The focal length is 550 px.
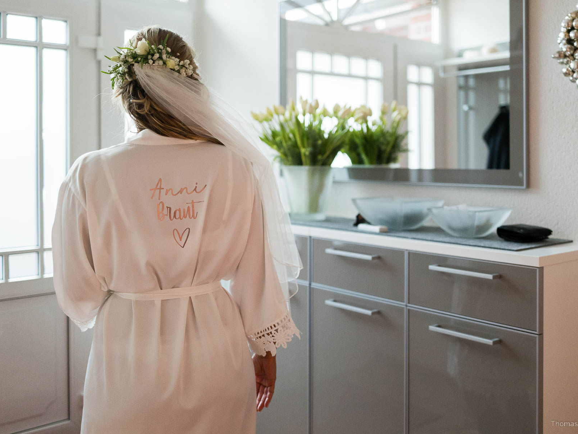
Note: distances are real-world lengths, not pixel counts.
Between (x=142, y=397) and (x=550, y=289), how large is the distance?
1113mm

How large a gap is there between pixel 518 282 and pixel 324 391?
3.03 feet

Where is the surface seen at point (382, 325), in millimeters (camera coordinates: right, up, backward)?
(324, -375, -1908)

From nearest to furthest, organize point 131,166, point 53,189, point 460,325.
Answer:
1. point 131,166
2. point 460,325
3. point 53,189

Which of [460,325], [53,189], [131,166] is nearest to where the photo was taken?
[131,166]

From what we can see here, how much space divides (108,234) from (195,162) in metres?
0.27

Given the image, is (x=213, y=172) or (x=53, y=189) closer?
(x=213, y=172)

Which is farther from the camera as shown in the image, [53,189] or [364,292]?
[53,189]

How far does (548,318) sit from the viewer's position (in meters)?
1.52

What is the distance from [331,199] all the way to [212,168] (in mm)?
1328

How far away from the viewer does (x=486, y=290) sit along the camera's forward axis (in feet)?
5.32

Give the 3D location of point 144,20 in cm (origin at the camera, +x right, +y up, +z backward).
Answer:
(-74, 100, -281)

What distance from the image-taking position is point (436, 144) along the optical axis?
2.17 m

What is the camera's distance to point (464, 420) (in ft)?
5.60

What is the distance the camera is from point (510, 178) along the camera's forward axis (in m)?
1.94

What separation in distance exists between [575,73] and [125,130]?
1.37m

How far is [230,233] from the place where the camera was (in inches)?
54.8

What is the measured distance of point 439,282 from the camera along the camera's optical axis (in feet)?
5.68

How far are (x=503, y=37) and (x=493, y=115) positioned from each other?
0.27m

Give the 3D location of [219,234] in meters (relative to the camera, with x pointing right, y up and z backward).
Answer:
(-0.17, -0.04, -1.37)

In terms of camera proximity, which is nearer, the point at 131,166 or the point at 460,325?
the point at 131,166

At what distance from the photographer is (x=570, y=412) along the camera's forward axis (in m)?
1.64

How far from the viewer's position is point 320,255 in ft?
6.93
